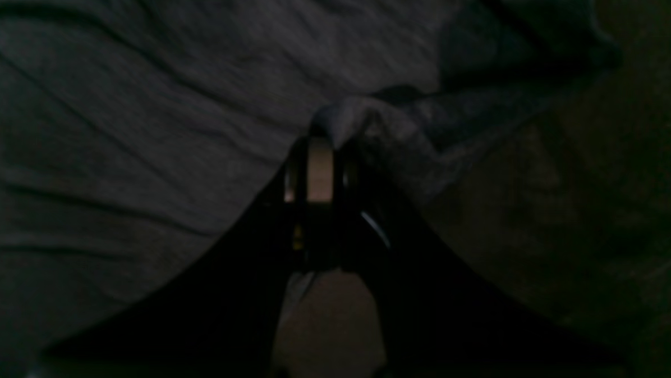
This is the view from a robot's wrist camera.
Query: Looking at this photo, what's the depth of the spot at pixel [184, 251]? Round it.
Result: I'd say 18 cm.
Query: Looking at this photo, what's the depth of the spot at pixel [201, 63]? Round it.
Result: I'd say 13 cm.
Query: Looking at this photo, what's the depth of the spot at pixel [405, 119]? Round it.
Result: I'd say 12 cm.
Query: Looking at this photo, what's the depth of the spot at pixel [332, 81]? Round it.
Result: I'd say 13 cm.
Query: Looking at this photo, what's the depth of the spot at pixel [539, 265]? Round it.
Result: I'd say 14 cm.
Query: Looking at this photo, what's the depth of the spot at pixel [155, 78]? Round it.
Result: I'd say 14 cm.
